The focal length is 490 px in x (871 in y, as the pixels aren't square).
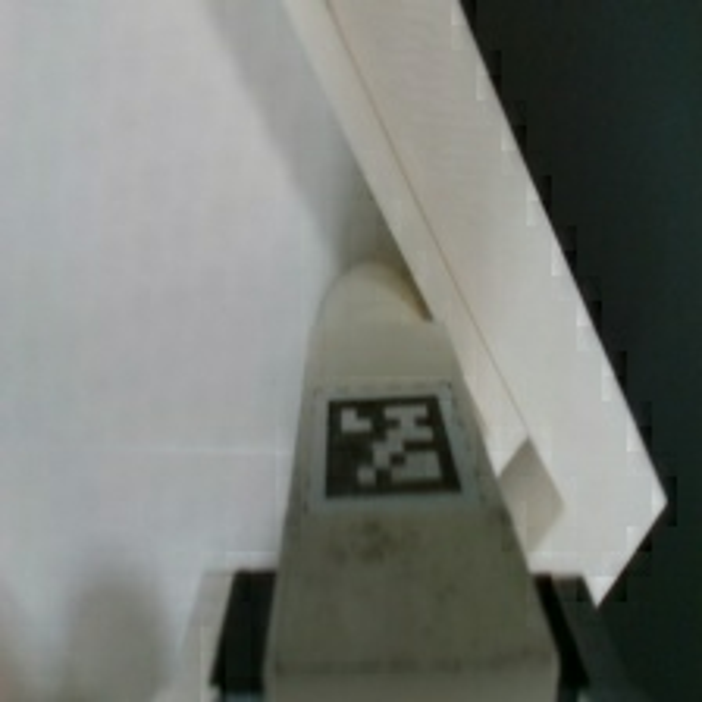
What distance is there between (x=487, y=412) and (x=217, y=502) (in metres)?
0.079

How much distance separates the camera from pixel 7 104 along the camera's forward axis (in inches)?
4.82

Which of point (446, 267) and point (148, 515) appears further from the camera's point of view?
point (148, 515)

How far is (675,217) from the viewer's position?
0.140 meters

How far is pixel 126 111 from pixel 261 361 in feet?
0.162

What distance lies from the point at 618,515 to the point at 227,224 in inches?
4.25

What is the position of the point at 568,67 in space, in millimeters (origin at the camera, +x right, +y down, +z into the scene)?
(56, -41, 131)

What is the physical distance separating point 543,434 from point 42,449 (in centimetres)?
13.4

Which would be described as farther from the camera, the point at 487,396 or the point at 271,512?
the point at 271,512

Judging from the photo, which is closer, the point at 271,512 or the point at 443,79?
the point at 443,79

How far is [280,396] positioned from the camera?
141mm

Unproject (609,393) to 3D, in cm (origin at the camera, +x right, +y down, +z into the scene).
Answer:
(6.0, 0.6, 11.7)

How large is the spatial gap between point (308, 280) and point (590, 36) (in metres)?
0.083

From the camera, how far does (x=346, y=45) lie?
0.100 m

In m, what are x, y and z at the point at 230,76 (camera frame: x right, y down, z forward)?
(-0.032, -0.038, 0.125)

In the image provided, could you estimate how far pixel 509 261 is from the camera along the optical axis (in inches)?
4.32

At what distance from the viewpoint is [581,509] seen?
0.122 meters

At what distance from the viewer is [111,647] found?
15.1 cm

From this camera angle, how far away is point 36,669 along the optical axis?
0.150m

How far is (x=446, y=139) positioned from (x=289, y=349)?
5.7cm

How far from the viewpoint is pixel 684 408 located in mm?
151
